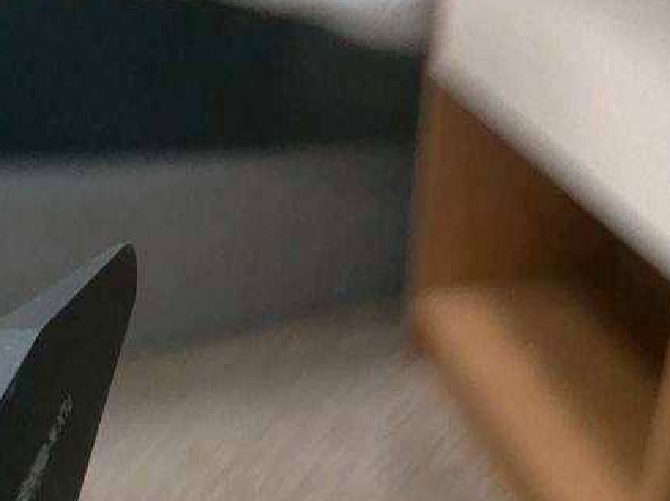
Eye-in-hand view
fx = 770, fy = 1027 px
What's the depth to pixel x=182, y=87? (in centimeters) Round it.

78

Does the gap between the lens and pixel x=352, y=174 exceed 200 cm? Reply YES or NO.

NO

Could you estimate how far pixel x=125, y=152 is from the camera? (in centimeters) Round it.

79

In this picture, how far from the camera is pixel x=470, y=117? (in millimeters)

787

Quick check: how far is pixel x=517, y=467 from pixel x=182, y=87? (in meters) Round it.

0.43

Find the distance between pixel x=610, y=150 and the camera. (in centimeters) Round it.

54

